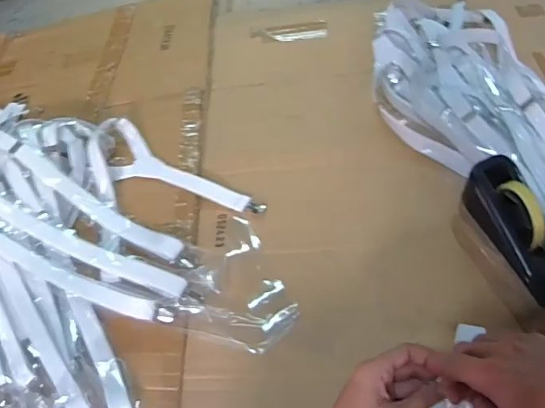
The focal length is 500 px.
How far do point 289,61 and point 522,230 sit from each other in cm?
50.8

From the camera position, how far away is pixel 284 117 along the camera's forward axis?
0.763 m

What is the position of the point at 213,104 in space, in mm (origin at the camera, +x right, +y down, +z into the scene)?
(-97, -165, 815)

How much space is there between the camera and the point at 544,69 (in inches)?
29.06

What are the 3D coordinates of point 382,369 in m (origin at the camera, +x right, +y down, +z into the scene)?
(0.088, 0.132, 0.371)

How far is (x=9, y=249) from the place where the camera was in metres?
0.607

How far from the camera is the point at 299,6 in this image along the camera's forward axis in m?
0.953

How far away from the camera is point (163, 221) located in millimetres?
664

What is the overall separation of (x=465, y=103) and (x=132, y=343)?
0.554 m

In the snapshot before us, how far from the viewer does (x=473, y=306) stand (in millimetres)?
539

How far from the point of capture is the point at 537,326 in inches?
19.43

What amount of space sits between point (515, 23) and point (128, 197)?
0.748 m

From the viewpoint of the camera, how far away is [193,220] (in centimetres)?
67.4

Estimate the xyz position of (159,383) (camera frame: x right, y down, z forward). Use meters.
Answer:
(-0.121, 0.208, 0.532)

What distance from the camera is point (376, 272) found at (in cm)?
59.7
